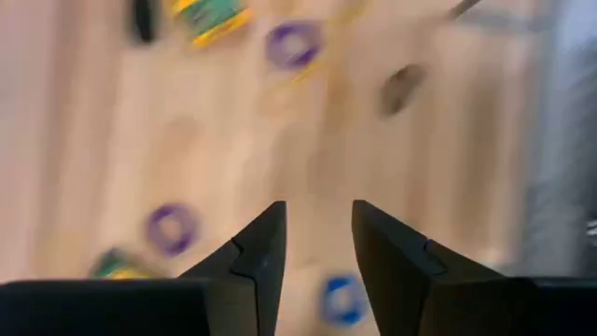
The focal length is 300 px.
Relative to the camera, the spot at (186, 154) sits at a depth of 35 centimetres.
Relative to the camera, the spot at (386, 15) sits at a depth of 35 centimetres.
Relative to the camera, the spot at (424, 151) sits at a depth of 37 centimetres.
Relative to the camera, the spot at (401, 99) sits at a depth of 36 centimetres.
